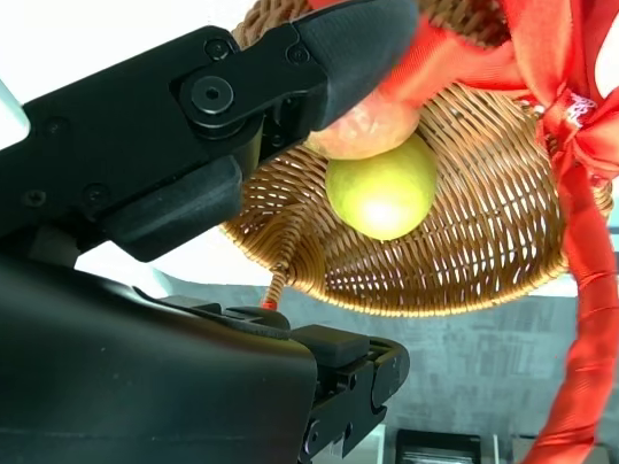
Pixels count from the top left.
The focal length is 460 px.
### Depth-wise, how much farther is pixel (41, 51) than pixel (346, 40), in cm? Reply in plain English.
Depth difference is 19.3 cm.

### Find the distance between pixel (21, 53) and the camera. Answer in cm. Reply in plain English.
Its depth is about 28.7 cm.

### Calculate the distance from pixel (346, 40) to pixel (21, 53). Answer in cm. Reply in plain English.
I'd say 28.3 cm.

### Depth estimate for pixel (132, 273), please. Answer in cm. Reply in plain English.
I'd say 46.6 cm.

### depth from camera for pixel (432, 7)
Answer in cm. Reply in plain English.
Roughly 15.0 cm.

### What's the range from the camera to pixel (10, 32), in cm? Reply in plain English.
27.7 cm.

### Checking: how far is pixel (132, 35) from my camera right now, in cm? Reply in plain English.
Close to 26.3 cm.

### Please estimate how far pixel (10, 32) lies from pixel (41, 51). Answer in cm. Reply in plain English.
Estimated: 1.8 cm.

